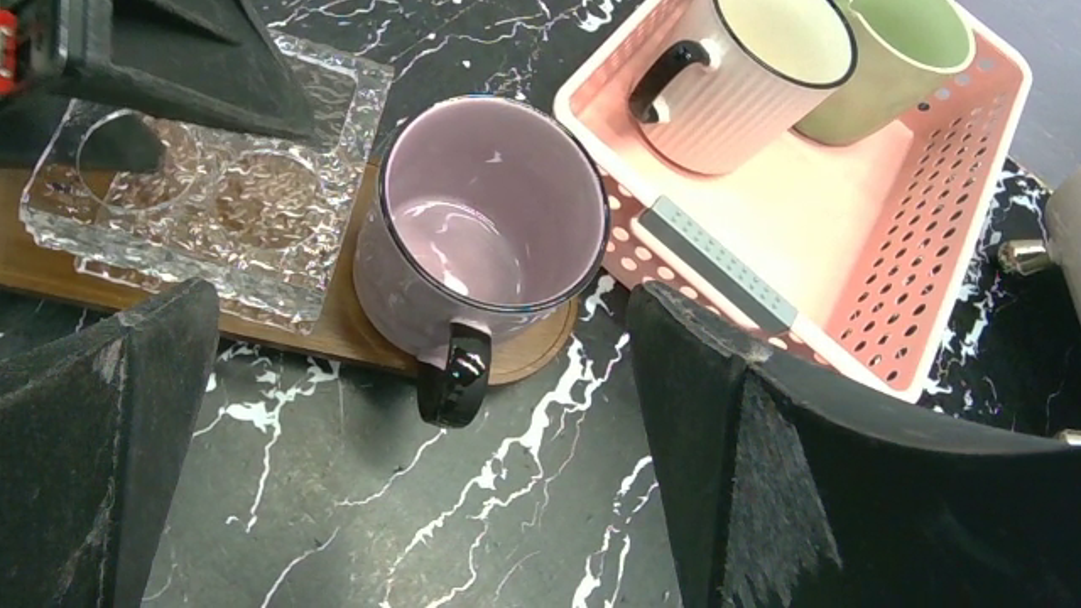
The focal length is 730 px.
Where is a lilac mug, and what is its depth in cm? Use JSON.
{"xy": [488, 218], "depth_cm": 34.7}
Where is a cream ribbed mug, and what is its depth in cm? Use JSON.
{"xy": [757, 58], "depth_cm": 35.9}
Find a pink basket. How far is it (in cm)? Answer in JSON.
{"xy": [852, 220], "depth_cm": 46.6}
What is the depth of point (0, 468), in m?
0.078
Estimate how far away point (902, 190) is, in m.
0.473
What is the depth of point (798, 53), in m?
0.381
